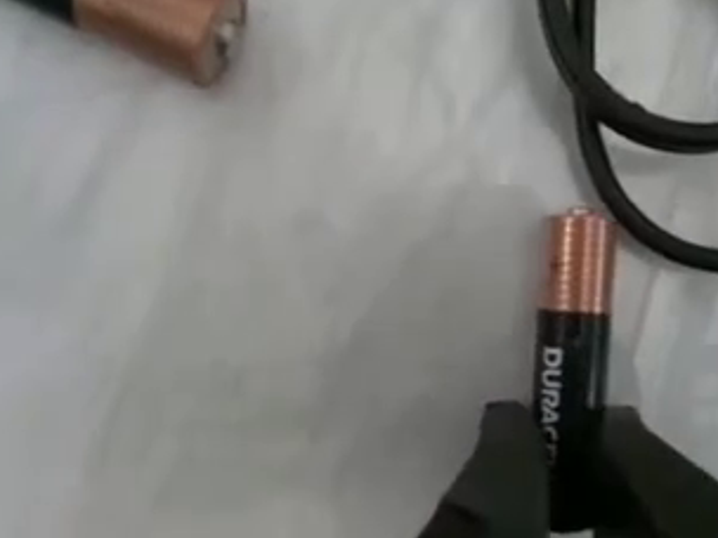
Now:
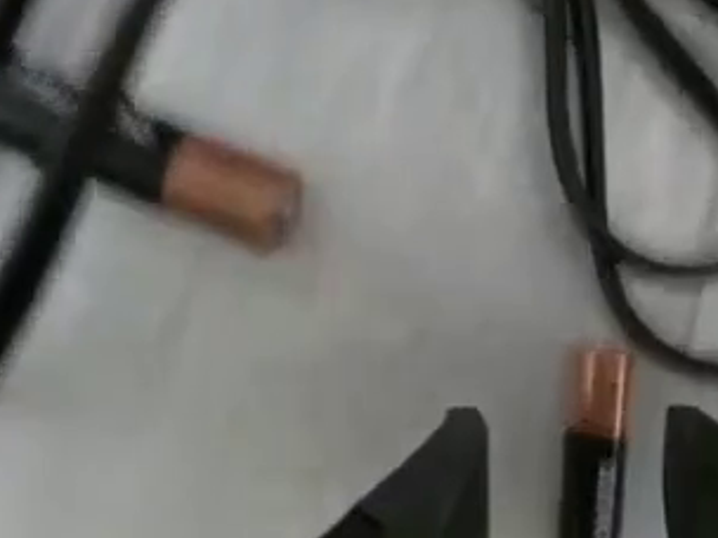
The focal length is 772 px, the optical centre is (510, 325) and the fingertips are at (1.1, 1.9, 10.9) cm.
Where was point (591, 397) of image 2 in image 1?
[568, 276]
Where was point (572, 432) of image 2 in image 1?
[546, 314]
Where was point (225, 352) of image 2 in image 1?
[145, 214]
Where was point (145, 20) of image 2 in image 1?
out of view
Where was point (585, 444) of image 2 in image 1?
[560, 325]
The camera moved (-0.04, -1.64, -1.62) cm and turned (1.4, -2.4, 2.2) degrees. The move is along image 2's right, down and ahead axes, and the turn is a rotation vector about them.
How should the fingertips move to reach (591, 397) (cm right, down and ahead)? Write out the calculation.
In image 1: (568, 276)
Lens distortion: small
Without the rotation = (568, 276) rotated by (-1.4, 2.4, -2.2) degrees = (599, 292)
Parallax in y = 292 − 397 = -105 px
Pixels from centre = 292 − 325 = -33 px
Depth = (focal length × move down − pixels from centre × move ahead) ÷ parallax = (772 × (-1.64) − (-33) × (-1.62)) ÷ (-105) = (-1266.08 − 53.46) ÷ (-105) = -1319.54 ÷ (-105) = 12.6 cm
Right of the camera = (x − centre x) × depth ÷ focal length = (591 − 510) × 12.6 ÷ 772 = 1.3 cm
Down from the camera = (y − centre y) × depth ÷ focal length = (397 − 325) × 12.6 ÷ 772 = 1.2 cm
From the fingertips = (right, down, depth) − fingertips = (1.3, 1.2, 12.6) − (1.1, 1.9, 10.9) = (0.2, -0.7, 1.7) cm
Between the fingers? no
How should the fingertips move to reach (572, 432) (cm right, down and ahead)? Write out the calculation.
In image 1: (546, 314)
Lens distortion: small
Without the rotation = (546, 314) rotated by (-1.4, 2.4, -2.2) degrees = (578, 331)
Parallax in y = 331 − 432 = -101 px
Pixels from centre = 331 − 325 = 6 px
Depth = (focal length × move down − pixels from centre × move ahead) ÷ parallax = (772 × (-1.64) − 6 × (-1.62)) ÷ (-101) = (-1266.08 − (-9.72)) ÷ (-101) = -1256.36 ÷ (-101) = 12.4 cm
Right of the camera = (x − centre x) × depth ÷ focal length = (572 − 510) × 12.4 ÷ 772 = 1.0 cm
Down from the camera = (y − centre y) × depth ÷ focal length = (432 − 325) × 12.4 ÷ 772 = 1.7 cm
From the fingertips = (right, down, depth) − fingertips = (1.0, 1.7, 12.4) − (1.1, 1.9, 10.9) = (-0.1, -0.2, 1.5) cm
Between the fingers? no
